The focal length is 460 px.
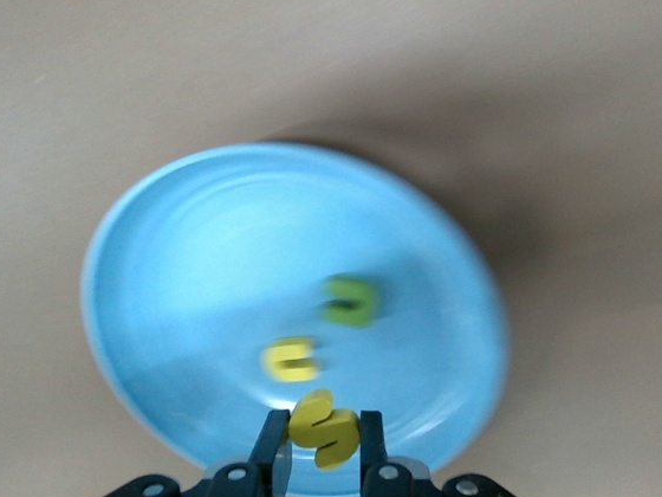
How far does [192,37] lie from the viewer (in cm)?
18.8

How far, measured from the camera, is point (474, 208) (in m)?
0.196

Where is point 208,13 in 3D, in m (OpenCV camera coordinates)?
(-0.048, -0.092, 0.183)

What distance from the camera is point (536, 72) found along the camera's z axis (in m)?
0.172

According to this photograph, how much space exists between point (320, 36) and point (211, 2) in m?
0.045

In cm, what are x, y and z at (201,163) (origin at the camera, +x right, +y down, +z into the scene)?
(-5.2, -3.4, 18.7)

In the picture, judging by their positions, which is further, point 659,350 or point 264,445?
point 659,350

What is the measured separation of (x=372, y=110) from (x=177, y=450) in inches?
8.03

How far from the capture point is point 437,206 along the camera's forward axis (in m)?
0.198

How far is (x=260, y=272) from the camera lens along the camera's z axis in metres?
0.222

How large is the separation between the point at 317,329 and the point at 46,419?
7.93 inches

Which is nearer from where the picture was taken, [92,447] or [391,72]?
[391,72]

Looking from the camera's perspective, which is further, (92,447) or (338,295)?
(92,447)

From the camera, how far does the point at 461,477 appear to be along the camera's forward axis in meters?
0.109

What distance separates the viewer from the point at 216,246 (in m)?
0.220

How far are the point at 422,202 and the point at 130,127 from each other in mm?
133

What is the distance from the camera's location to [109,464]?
1.006ft
